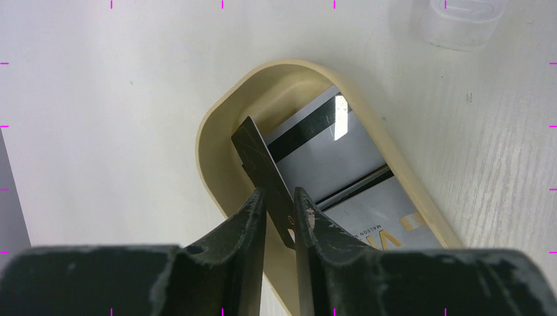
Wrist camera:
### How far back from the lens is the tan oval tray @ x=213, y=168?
About 18.4 centimetres.

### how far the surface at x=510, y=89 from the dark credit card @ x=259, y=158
About 13.7 centimetres.

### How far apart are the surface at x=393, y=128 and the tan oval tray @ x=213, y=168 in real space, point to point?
About 11.4 centimetres.

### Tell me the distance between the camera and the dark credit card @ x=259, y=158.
About 17.9 centimetres.

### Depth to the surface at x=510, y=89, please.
About 13.8 centimetres.

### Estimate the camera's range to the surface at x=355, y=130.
About 16.0 centimetres.

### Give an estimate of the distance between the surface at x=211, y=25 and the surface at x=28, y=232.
About 38.9 centimetres.

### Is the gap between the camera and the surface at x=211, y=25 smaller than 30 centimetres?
Yes.

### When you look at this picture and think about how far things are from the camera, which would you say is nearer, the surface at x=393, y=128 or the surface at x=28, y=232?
The surface at x=393, y=128.

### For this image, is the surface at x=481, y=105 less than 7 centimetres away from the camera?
No.

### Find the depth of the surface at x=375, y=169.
About 16.0 centimetres.

